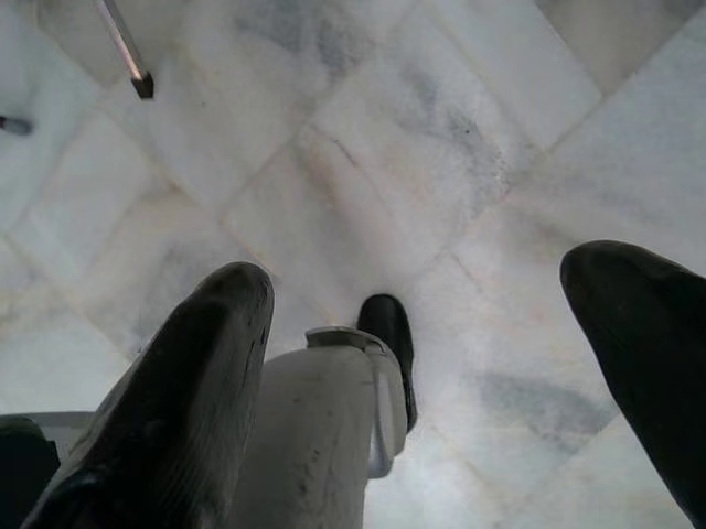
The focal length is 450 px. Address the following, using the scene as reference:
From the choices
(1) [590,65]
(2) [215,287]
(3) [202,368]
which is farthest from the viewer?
(1) [590,65]

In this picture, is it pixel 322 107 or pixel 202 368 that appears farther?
pixel 322 107

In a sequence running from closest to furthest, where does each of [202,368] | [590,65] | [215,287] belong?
[202,368] → [215,287] → [590,65]

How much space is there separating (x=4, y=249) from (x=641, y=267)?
0.87 metres

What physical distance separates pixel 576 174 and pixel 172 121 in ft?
1.97

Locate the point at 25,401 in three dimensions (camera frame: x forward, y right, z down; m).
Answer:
(0.704, -0.521, 0.226)

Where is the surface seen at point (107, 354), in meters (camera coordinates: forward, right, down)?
(0.690, -0.384, 0.147)

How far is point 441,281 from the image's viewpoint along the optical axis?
0.64 m

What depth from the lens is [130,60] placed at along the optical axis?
2.064 ft

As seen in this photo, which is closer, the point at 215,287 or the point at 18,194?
the point at 215,287

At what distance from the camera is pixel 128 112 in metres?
0.68

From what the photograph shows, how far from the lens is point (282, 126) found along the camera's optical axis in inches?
25.96

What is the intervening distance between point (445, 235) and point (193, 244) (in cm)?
37.6

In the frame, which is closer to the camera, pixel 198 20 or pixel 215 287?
pixel 215 287

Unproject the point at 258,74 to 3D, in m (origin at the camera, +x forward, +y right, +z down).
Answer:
(0.663, -0.142, -0.279)

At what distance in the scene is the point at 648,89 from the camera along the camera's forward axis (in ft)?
2.01

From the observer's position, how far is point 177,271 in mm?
676

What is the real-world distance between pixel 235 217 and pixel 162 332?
24.38 inches

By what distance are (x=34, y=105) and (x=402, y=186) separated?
1.950 ft

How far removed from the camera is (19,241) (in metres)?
0.70

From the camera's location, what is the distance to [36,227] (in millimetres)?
701

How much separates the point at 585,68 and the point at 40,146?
0.83 meters

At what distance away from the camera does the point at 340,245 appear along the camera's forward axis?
649 mm
